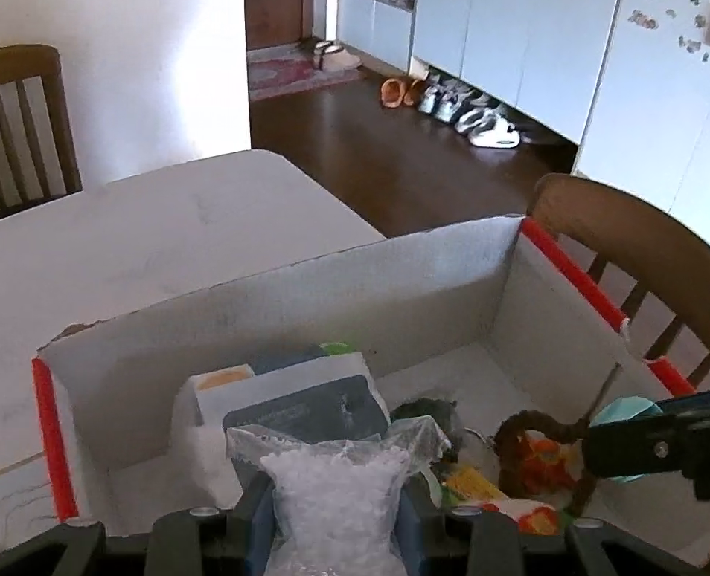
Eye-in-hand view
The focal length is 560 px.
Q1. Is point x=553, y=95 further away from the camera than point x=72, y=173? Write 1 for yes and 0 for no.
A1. 1

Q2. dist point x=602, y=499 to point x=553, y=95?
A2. 1.943 metres

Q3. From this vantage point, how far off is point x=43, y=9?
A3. 0.889 metres

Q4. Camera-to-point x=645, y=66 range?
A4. 1.555 metres

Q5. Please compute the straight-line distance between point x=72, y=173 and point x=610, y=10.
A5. 1.686 metres

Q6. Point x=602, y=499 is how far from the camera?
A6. 0.301 metres

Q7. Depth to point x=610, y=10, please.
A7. 1.569 metres

